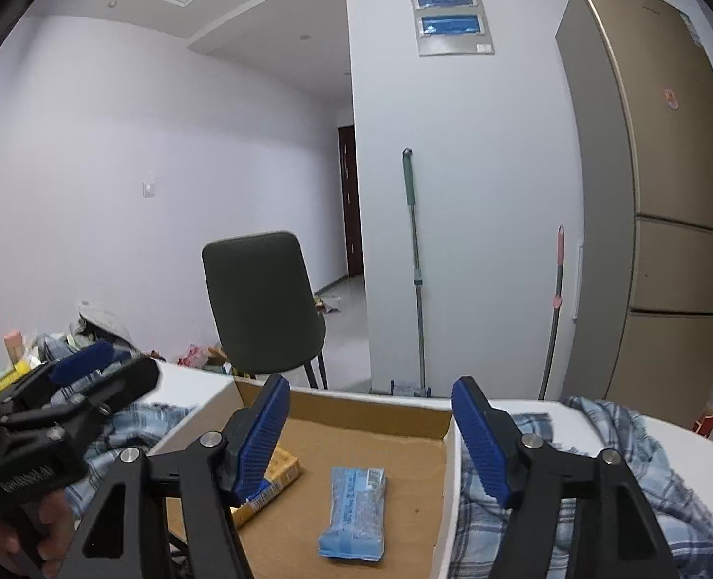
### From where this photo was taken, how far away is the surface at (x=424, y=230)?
120.5 centimeters.

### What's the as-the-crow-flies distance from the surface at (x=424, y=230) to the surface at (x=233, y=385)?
105.7 centimeters.

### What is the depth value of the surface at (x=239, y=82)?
202.0 centimeters.

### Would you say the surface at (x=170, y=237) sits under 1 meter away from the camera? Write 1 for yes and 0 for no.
0

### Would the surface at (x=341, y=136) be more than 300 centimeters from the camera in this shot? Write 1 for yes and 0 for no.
1

